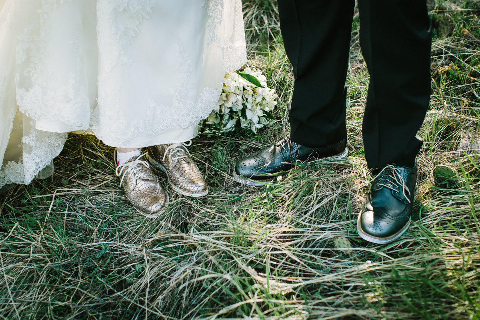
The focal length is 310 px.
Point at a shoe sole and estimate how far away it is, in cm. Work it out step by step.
Location: (269, 179)
Opposite edges: (235, 180), (347, 153)
Span in pixels = sqrt((347 - 235)**2 + (180 - 153)**2) = 115 px
Physical span ~ 28.0 cm
Distance from the camera = focal length * physical span / span in pixels = 310 * 28.0 / 115 = 75.5 cm
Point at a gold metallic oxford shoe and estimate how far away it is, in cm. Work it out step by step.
Location: (142, 186)
Opposite edges: (115, 150), (159, 214)
Span in pixels = sqrt((159 - 115)**2 + (214 - 150)**2) = 78 px
Physical span ~ 17.9 cm
Distance from the camera = focal length * physical span / span in pixels = 310 * 17.9 / 78 = 71.1 cm
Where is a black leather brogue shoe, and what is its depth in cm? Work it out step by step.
Location: (283, 160)
Opposite edges: (233, 172), (345, 144)
Span in pixels = sqrt((345 - 233)**2 + (172 - 144)**2) = 115 px
Physical span ~ 28.4 cm
Distance from the camera = focal length * physical span / span in pixels = 310 * 28.4 / 115 = 76.6 cm
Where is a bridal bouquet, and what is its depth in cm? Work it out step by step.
Location: (241, 103)
Opposite edges: (207, 133), (265, 82)
Span in pixels = sqrt((265 - 207)**2 + (133 - 82)**2) = 77 px
Physical span ~ 21.2 cm
Distance from the camera = focal length * physical span / span in pixels = 310 * 21.2 / 77 = 85.4 cm
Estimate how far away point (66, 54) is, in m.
0.59
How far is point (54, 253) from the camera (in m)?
0.61
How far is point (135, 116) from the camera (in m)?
0.65
